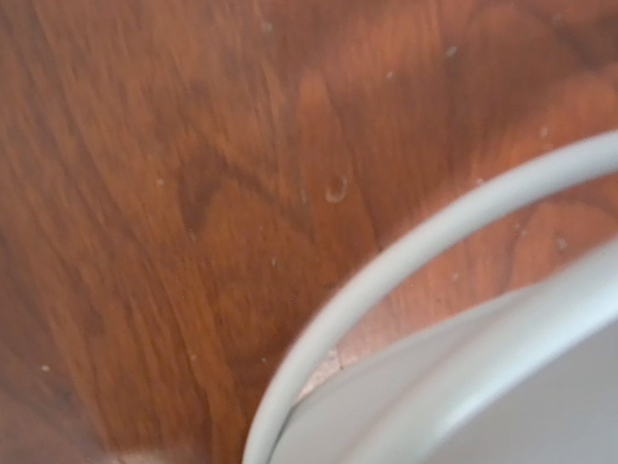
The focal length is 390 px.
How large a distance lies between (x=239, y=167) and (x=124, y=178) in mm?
22

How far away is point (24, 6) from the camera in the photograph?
6.5 cm

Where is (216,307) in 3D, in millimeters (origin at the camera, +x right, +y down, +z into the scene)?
(-20, 16, 82)

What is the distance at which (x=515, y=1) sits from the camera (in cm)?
8.8

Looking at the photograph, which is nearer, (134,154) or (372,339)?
(134,154)

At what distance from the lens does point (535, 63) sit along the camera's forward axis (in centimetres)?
9.1

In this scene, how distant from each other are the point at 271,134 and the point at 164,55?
2.3 centimetres

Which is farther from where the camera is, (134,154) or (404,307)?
(404,307)

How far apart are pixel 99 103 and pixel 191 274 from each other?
0.034 meters

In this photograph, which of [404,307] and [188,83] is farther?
[404,307]

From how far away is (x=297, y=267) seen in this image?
0.085m

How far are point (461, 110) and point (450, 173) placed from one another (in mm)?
12

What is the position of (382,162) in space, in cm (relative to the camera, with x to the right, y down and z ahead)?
(1.4, -1.3, 8.6)

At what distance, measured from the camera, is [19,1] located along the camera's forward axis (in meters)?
0.065

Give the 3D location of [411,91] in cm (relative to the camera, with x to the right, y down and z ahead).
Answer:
(1.9, -2.5, 8.5)

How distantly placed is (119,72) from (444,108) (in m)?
0.063

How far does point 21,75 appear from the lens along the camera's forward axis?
0.066 m

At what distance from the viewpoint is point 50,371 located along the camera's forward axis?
0.246ft

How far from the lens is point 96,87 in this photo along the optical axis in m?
0.070

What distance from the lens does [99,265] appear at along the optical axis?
0.244 ft
